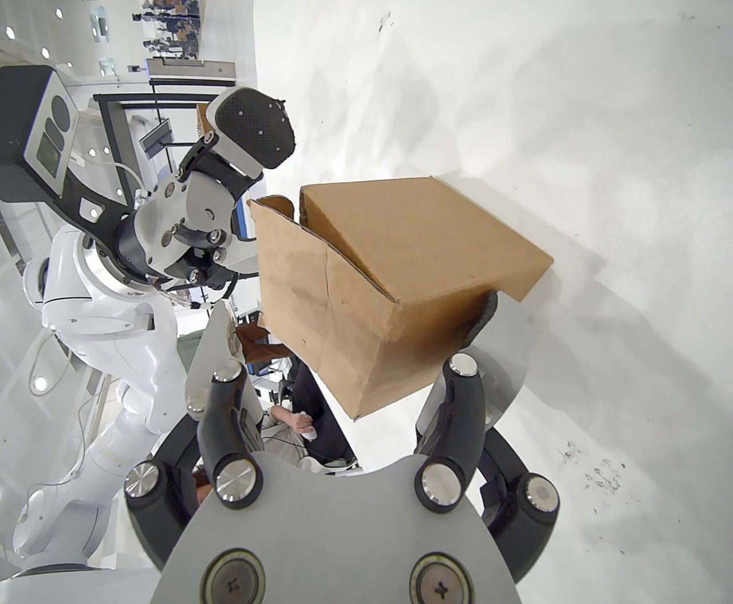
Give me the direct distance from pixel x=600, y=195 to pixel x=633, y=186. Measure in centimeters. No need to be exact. 1
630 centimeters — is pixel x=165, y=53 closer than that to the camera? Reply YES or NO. YES.
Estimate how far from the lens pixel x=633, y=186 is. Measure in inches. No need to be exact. 3
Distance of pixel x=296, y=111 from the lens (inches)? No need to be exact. 13
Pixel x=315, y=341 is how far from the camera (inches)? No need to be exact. 5
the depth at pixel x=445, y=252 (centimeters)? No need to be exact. 10
